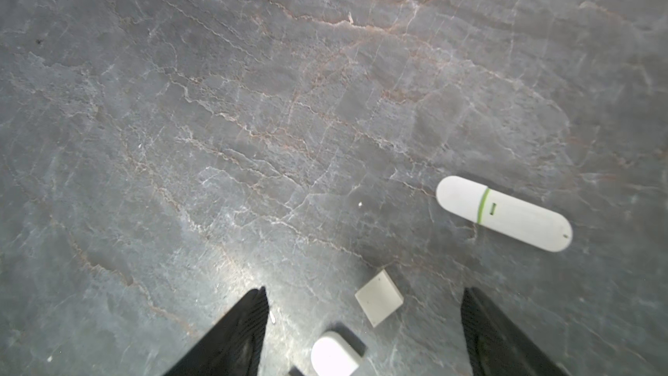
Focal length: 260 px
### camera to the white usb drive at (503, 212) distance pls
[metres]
Somewhere near 0.121 metres.

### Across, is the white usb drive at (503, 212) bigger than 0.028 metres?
No

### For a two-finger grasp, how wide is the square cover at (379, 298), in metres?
That'd be about 0.019 metres.

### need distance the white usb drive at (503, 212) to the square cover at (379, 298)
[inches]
That's roughly 2.7 inches.

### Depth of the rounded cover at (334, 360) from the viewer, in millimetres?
Depth: 121 millimetres.

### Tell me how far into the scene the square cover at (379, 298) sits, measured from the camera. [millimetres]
The square cover at (379, 298) sits about 123 millimetres away.

